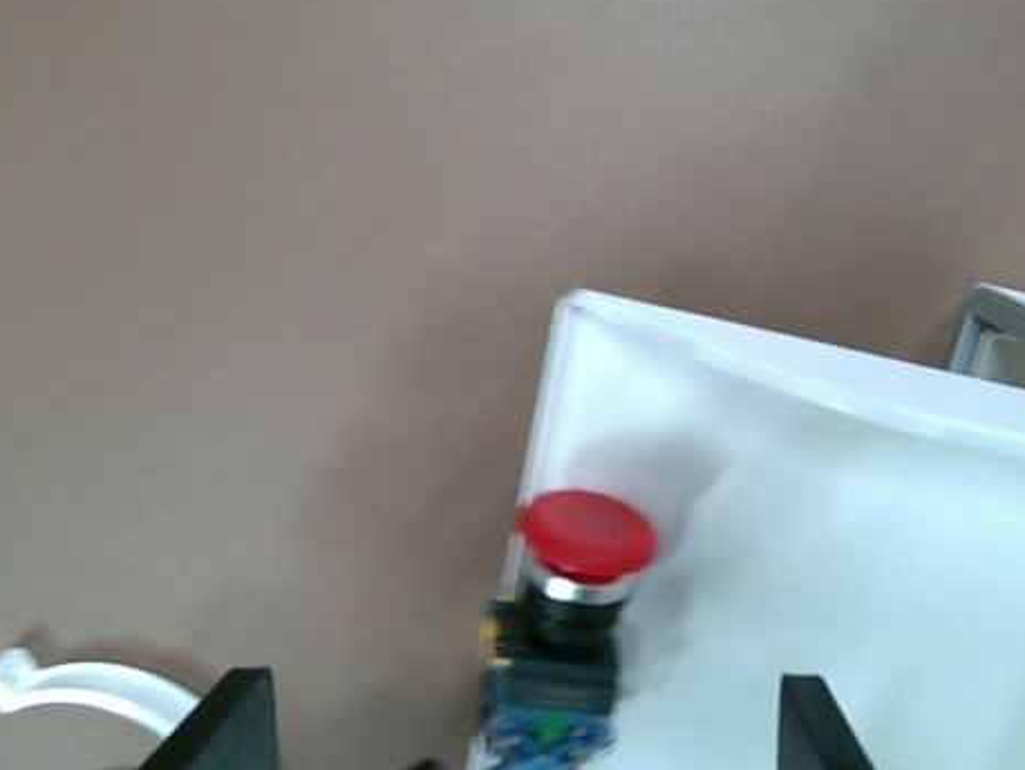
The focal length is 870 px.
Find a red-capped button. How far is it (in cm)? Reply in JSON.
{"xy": [589, 536], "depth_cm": 23.6}
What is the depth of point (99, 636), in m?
0.455
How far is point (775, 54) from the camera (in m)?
0.346
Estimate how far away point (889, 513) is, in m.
0.223
